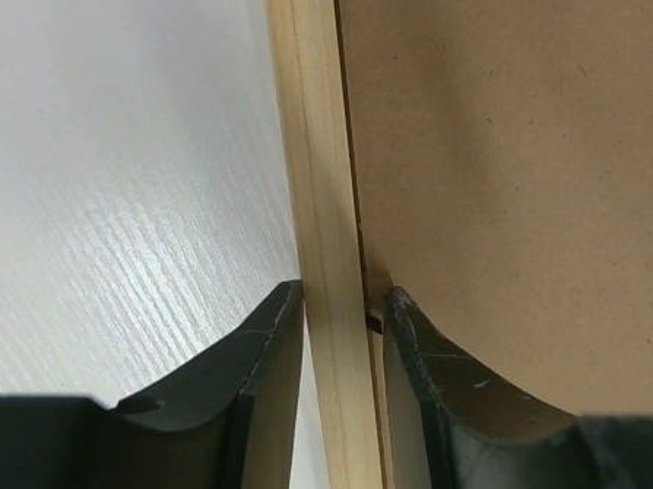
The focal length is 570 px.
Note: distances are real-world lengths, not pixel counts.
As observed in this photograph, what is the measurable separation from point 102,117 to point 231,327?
6.5cm

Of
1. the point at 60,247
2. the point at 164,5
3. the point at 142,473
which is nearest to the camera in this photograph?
the point at 142,473

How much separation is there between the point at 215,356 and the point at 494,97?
8.8 centimetres

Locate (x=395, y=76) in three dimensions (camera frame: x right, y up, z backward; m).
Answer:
(0.016, 0.040, -0.134)

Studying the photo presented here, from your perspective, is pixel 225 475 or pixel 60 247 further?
pixel 60 247

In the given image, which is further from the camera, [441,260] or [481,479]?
[441,260]

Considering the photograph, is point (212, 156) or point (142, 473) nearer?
point (142, 473)

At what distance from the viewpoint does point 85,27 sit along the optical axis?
13.5 cm

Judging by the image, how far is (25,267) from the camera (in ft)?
0.52

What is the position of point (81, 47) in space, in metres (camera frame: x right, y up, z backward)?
(-0.059, 0.048, -0.137)

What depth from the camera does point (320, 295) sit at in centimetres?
14.7

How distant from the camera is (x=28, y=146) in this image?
5.73 inches

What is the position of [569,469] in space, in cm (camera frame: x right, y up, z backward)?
(1.5, -1.4, -3.4)

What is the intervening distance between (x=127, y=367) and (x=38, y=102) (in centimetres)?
7.6

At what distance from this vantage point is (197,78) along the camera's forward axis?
0.452ft

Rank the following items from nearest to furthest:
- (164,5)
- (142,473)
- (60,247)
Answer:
1. (142,473)
2. (164,5)
3. (60,247)

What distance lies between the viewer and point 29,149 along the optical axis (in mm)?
146

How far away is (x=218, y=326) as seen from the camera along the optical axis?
0.527 feet

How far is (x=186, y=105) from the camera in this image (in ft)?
0.46

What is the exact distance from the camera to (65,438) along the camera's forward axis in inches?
1.33

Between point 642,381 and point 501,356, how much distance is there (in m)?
0.04

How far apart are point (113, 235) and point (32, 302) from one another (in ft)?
0.11

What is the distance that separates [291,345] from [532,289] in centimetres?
7.0
